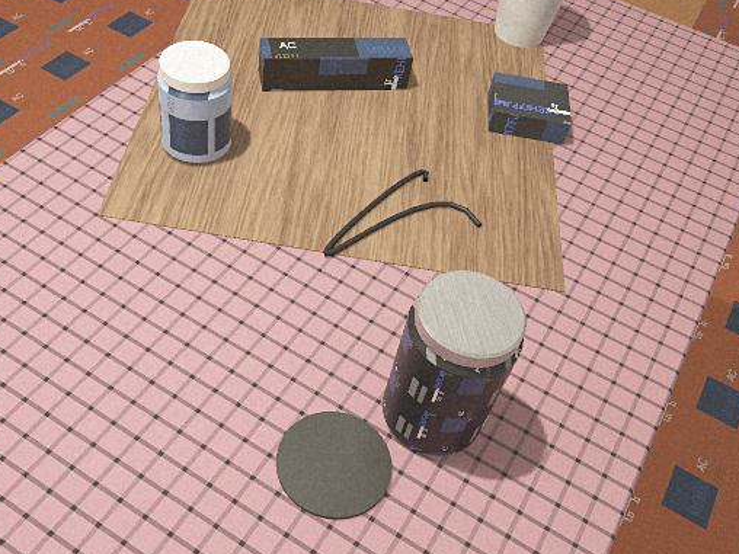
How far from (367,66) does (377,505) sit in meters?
0.510

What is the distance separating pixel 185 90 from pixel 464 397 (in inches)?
15.46

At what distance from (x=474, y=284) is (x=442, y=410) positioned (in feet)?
0.310

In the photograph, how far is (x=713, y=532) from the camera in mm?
1674

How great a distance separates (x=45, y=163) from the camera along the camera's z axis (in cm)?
78.3

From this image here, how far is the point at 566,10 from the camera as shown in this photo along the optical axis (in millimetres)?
1113

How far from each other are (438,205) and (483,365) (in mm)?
305

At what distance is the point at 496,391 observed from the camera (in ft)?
1.904

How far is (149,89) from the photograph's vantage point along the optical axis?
879mm

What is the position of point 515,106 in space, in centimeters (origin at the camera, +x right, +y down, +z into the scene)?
(16.1, -18.8, 90.2)

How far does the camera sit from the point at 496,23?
1.040 meters

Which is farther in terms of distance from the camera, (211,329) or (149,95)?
(149,95)

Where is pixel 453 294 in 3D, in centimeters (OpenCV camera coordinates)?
(5.9, 1.2, 56.6)

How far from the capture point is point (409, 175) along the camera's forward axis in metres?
0.839

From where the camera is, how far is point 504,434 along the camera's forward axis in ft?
2.167
